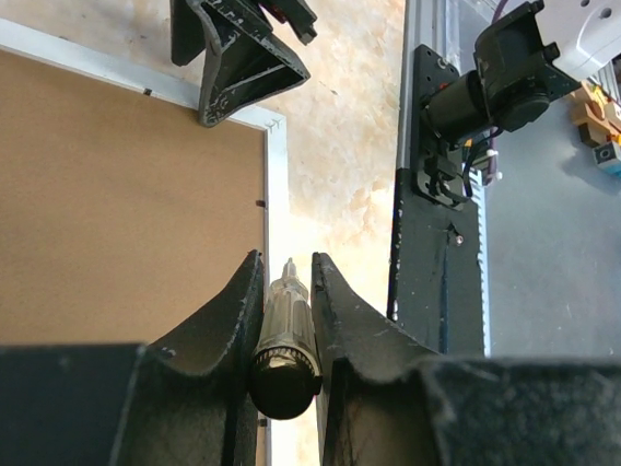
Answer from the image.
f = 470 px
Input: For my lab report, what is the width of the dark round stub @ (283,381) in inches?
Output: 0.5
